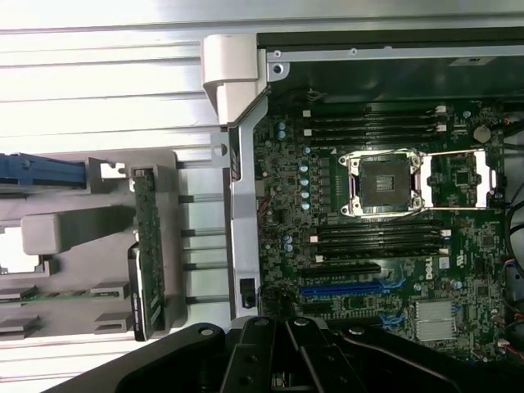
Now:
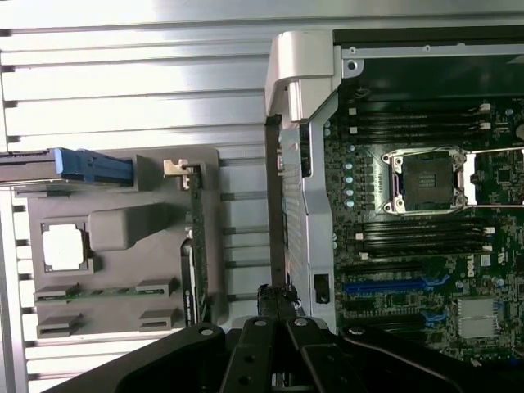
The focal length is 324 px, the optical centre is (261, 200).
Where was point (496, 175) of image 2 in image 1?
[454, 177]
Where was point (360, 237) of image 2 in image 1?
[315, 239]
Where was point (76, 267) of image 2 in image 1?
[32, 269]
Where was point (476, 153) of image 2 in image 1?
[432, 155]
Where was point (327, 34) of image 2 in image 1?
[250, 38]
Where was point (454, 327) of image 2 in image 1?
[413, 329]
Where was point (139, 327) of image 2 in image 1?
[95, 330]
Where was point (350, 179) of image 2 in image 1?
[306, 182]
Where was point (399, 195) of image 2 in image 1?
[355, 197]
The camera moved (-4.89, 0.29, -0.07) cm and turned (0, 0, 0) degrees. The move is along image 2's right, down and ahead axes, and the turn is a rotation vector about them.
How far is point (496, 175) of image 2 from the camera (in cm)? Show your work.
In image 1: (454, 177)
Lens distortion: small
Corrected for the turn = (454, 177) rotated by (0, 0, 0) degrees = (454, 177)
Parallax in x = 454 - 496 = -42 px
Pixels from centre = 454 - 261 = 193 px
Depth = (focal length * move right - pixels from centre * move ahead) / parallax = (324 * (-4.89) - 193 * (-0.07)) / (-42) = (-1584.36 - (-13.51)) / (-42) = -1570.85 / (-42) = 37.4 cm
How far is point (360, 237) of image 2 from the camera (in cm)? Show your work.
In image 1: (315, 239)
Lens distortion: small
Corrected for the turn = (315, 239) rotated by (0, 0, 0) degrees = (315, 239)
Parallax in x = 315 - 360 = -45 px
Pixels from centre = 315 - 261 = 54 px
Depth = (focal length * move right - pixels from centre * move ahead) / parallax = (324 * (-4.89) - 54 * (-0.07)) / (-45) = (-1584.36 - (-3.78)) / (-45) = -1580.58 / (-45) = 35.1 cm
